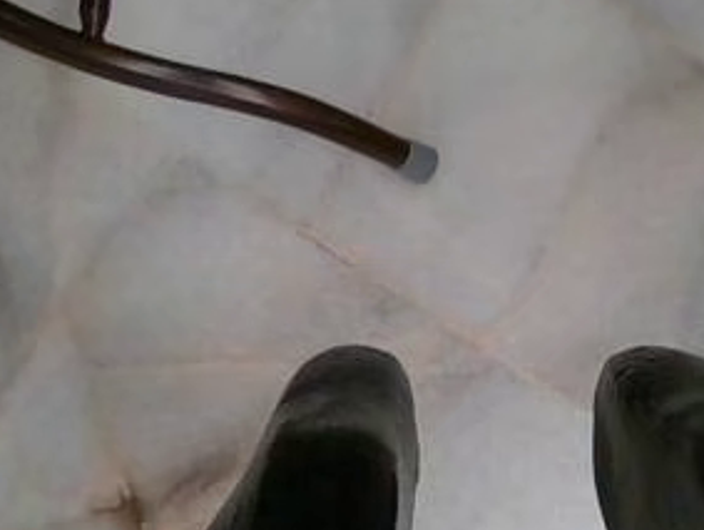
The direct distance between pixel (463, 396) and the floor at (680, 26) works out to 31.2 cm.
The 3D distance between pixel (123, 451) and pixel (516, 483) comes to 26.4 cm.
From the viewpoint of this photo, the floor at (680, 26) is 73.0 cm away.
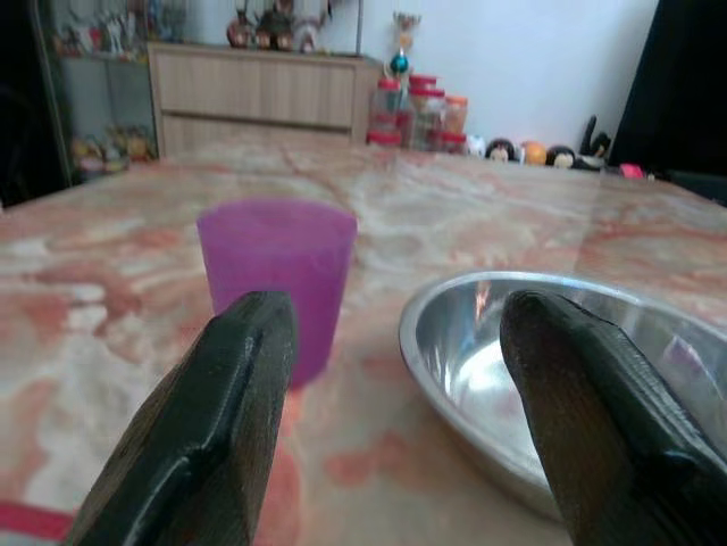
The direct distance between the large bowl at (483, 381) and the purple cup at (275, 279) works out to 12.9 cm.
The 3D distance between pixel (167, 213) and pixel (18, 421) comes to 30.7 cm.
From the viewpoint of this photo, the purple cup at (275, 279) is 20.1 cm away.
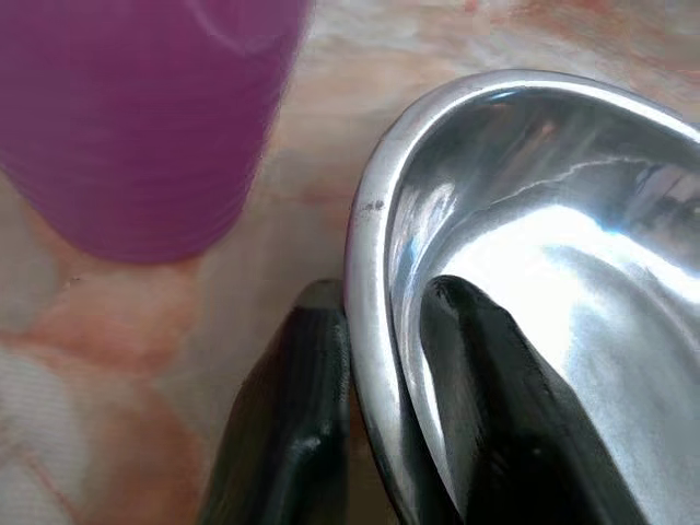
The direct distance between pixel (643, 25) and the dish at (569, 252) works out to 27.2 cm.
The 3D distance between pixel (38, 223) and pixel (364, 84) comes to 13.2 cm.
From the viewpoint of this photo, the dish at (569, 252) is 16.4 cm away.
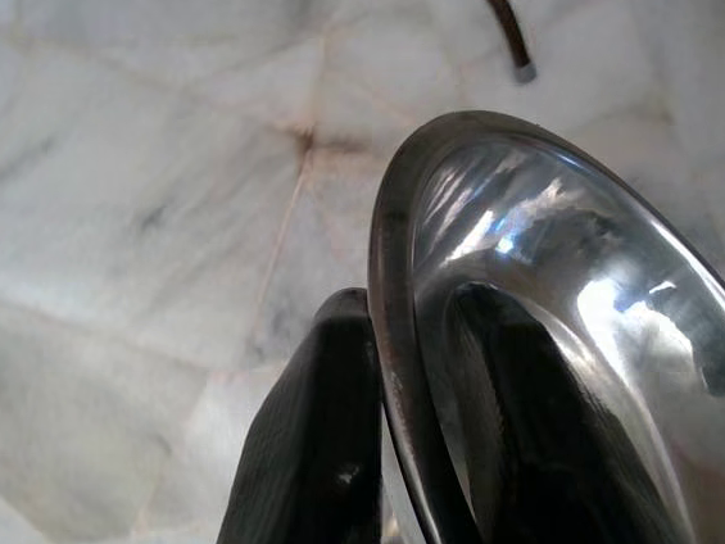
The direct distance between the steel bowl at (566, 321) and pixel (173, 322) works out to 58.3 cm.
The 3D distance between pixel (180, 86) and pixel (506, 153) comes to 63.7 cm.
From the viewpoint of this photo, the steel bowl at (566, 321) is 18.7 cm away.
